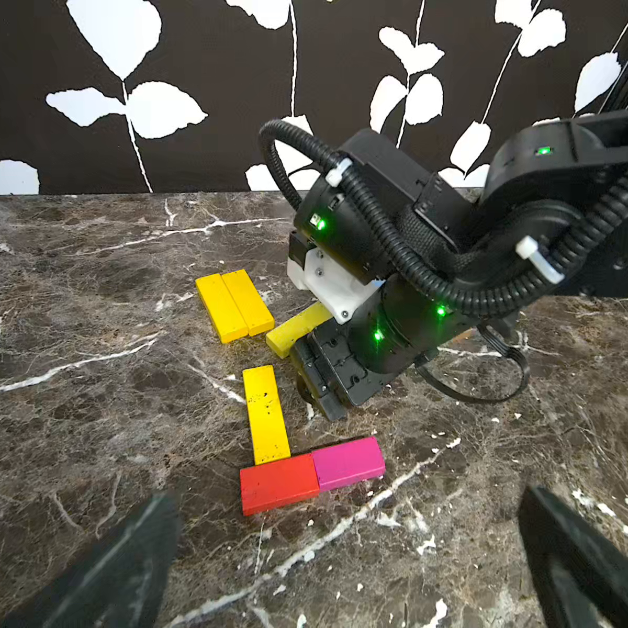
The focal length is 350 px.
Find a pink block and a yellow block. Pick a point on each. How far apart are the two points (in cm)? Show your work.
Pink block: pixel (350, 462), depth ≈ 30.0 cm
Yellow block: pixel (267, 412), depth ≈ 32.0 cm
Difference across the image ≈ 8.3 cm
Depth difference = 32.0 - 30.0 = 2.0 cm
Straight-line distance = √(difference across the image² + depth difference²) = √(8.3² + 2.0²) = 8.5 cm
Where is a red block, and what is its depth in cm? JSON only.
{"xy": [279, 483], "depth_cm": 28.0}
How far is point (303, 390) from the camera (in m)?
0.335
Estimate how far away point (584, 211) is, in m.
0.142
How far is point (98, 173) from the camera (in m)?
0.546
